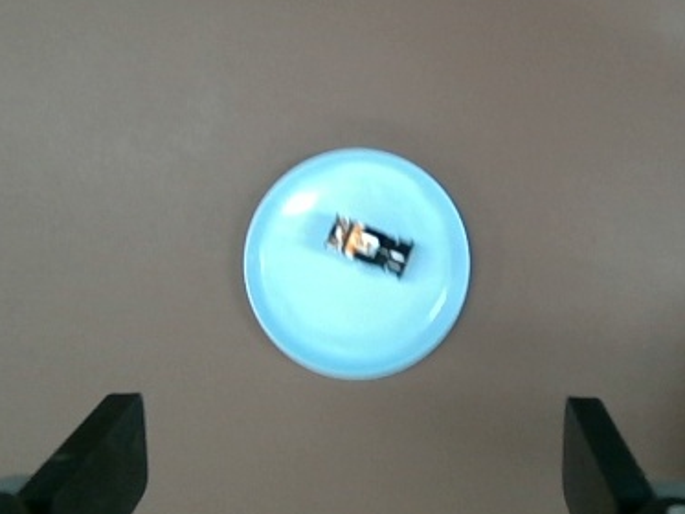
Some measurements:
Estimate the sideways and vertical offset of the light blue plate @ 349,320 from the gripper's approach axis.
3.1cm left and 10.3cm down
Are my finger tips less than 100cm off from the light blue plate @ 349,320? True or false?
true
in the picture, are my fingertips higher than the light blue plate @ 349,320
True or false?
false
